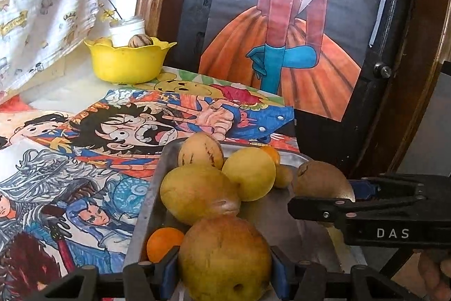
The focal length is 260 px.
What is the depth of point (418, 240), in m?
0.118
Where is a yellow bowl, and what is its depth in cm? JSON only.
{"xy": [120, 64], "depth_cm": 46.5}
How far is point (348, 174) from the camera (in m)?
1.076
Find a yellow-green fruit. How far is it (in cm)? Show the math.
Pixel: (250, 168)
Edge pixels: (237, 151), (266, 193)
Span in the image = √((266 − 237)² + (193 − 151)²) = 51 px
Physical span ≈ 5.0 cm
Depth = focal length × physical span / span in the image = 260 × 5.0 / 51 = 25.5 cm
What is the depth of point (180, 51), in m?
0.824
